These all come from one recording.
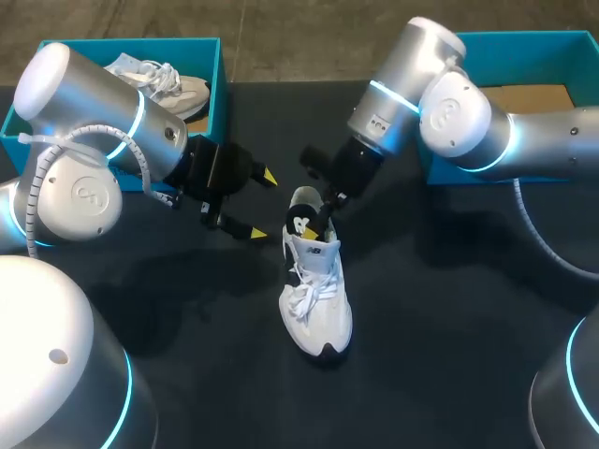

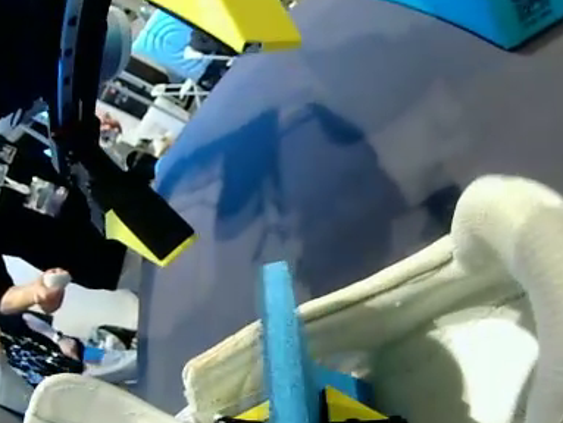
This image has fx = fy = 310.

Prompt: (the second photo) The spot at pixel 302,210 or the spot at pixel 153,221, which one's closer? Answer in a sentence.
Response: The spot at pixel 153,221 is nearer.

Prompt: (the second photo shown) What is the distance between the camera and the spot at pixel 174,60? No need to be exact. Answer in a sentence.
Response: It's about 274 cm away.

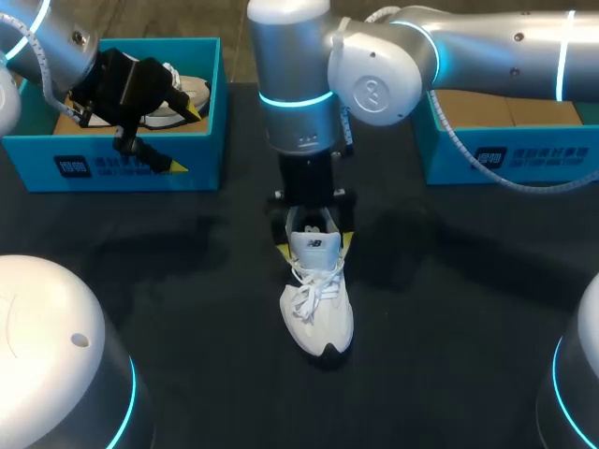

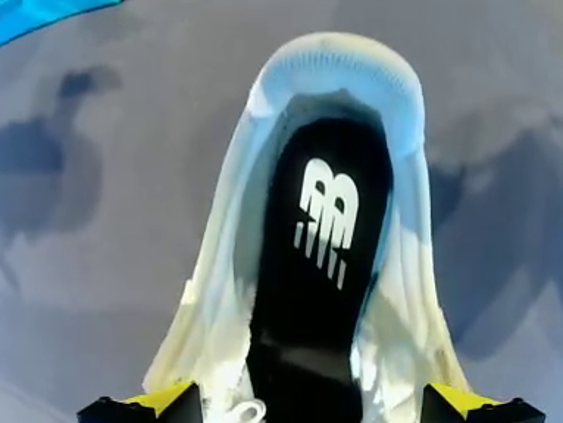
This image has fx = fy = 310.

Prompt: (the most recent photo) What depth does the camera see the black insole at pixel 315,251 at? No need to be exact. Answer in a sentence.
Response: Its depth is about 15 cm.

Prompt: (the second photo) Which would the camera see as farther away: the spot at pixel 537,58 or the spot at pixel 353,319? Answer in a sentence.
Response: The spot at pixel 537,58 is farther.

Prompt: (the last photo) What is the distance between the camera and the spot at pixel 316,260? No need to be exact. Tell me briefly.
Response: Approximately 15 cm.

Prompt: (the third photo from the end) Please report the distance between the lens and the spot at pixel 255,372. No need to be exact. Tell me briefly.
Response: About 9 cm from the camera.

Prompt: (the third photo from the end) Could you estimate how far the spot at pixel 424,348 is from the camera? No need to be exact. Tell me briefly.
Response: Around 14 cm.

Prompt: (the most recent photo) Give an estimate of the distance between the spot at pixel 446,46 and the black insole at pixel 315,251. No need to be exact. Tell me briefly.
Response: roughly 17 cm

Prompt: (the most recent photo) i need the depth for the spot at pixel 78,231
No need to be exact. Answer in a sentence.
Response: That's 19 cm.

